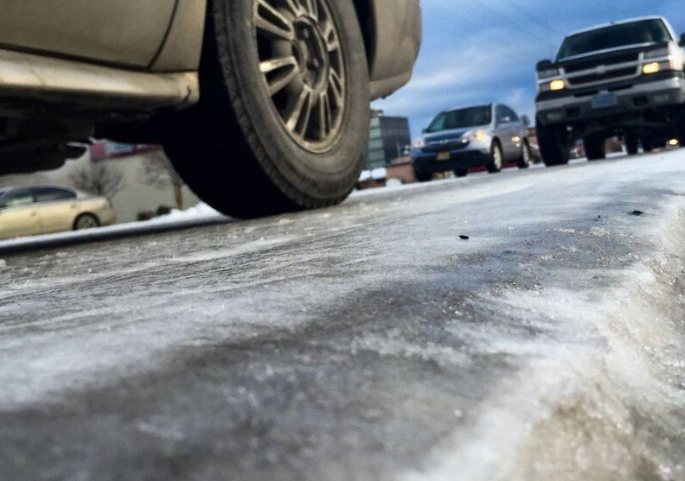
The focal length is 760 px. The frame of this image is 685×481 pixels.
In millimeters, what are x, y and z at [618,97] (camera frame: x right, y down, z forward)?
(3033, -1576, 8223)

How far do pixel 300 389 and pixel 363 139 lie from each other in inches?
111

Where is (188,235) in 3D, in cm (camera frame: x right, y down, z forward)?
(-56, -2, 281)

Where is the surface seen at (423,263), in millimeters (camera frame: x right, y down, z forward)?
(113, 33, 1064)

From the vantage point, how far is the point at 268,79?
293 cm

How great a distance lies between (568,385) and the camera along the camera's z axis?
0.59m

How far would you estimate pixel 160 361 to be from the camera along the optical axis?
2.05 feet

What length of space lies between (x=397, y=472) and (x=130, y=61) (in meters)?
2.06

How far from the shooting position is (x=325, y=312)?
805mm

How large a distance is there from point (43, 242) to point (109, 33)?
2.27m

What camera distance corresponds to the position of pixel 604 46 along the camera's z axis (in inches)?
355

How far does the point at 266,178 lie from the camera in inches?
110

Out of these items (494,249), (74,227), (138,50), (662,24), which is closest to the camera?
(494,249)

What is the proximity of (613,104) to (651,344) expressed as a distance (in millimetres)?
8037

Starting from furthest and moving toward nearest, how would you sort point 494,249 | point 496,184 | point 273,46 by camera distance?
point 496,184 → point 273,46 → point 494,249

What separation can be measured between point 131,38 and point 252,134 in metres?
0.60

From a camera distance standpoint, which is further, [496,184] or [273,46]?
[496,184]

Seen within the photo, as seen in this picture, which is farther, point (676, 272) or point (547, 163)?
point (547, 163)

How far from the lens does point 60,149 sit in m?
3.14

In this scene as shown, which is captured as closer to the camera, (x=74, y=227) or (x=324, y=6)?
(x=324, y=6)

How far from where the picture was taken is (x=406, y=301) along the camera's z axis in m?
0.83

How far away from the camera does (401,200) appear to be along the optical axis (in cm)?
354

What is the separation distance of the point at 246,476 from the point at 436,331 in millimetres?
332
